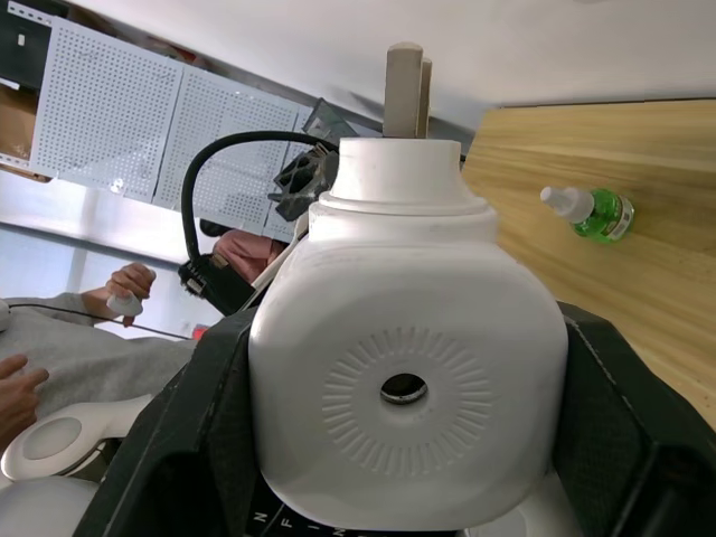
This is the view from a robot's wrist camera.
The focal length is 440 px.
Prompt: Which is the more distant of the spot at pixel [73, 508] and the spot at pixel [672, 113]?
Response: The spot at pixel [672, 113], I'd say.

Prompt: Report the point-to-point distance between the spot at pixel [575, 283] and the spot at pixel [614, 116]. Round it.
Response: Straight line: 16 cm.

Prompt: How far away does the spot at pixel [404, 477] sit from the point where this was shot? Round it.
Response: About 8 cm.

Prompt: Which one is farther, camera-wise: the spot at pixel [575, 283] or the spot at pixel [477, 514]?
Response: My answer is the spot at pixel [575, 283].

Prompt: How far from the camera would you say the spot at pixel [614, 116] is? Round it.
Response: 40 cm from the camera.

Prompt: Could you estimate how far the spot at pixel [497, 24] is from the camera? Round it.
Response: It's 40 cm away.

